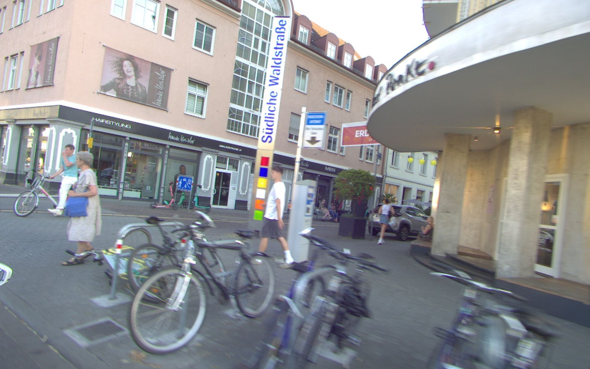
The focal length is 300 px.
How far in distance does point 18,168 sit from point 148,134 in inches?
291

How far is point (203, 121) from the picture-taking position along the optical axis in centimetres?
1696

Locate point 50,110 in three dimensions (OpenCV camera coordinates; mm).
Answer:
(-10767, -3449, 13293)

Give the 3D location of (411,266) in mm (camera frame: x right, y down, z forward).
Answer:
(2870, 1761, 7574)

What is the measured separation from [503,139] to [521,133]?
2722 millimetres

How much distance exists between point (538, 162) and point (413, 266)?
3.37 metres

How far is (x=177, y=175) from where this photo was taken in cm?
1658

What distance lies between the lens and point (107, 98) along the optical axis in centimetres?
1411

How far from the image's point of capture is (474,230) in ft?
33.2

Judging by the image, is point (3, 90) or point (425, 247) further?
point (3, 90)

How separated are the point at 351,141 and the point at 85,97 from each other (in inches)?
569

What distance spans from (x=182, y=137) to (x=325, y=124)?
40.3 ft

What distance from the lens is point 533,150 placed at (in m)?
5.84

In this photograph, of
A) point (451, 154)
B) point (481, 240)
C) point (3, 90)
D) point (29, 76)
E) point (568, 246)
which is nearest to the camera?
point (568, 246)

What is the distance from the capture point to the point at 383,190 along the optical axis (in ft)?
90.5

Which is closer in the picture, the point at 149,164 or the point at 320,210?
the point at 149,164

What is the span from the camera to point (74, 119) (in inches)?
525

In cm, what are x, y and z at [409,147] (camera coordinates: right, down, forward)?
(418, -162, 1124)

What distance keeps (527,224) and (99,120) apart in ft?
52.8

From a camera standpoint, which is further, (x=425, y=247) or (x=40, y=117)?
(x=40, y=117)

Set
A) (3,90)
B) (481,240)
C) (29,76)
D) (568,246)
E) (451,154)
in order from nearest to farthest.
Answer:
(568,246) → (451,154) → (481,240) → (29,76) → (3,90)

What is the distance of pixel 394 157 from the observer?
2873 cm

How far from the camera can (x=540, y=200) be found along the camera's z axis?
5.93 m
